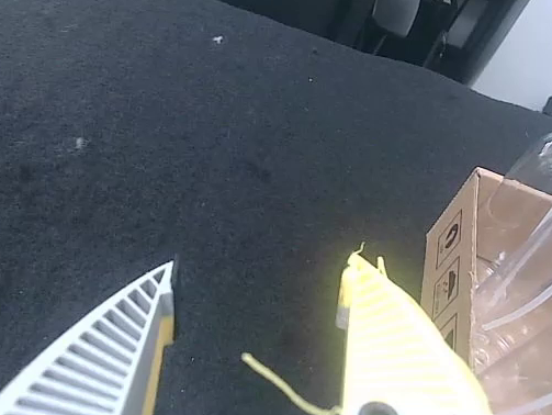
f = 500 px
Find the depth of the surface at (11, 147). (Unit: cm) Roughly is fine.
~31 cm

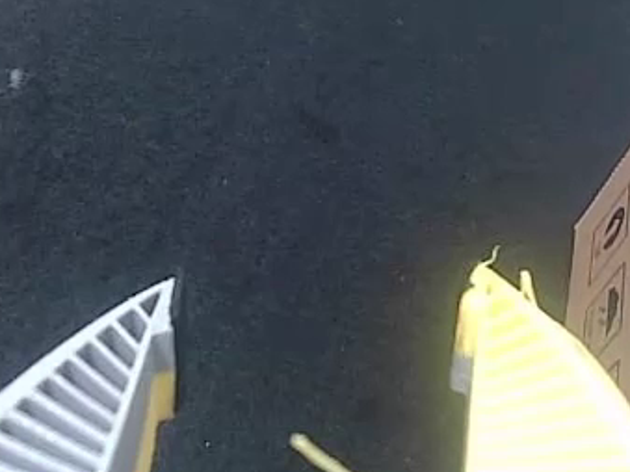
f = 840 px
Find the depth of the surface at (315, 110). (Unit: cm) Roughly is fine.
~32 cm

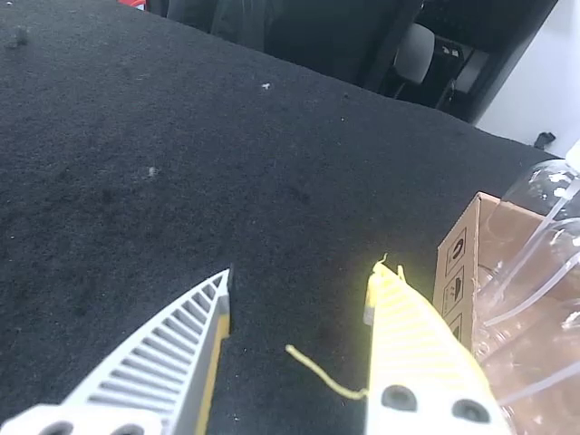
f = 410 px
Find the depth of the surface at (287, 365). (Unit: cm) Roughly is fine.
~21 cm

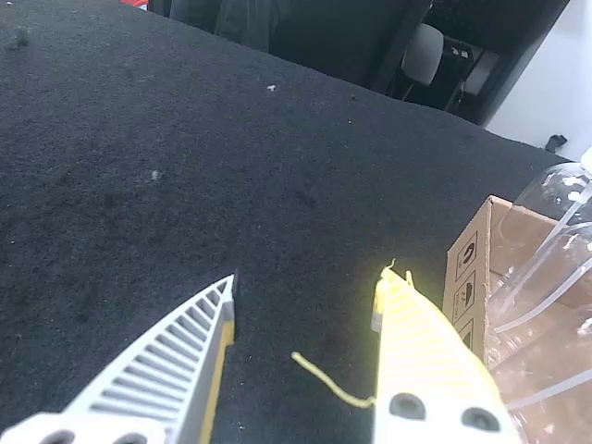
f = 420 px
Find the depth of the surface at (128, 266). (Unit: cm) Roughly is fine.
~24 cm

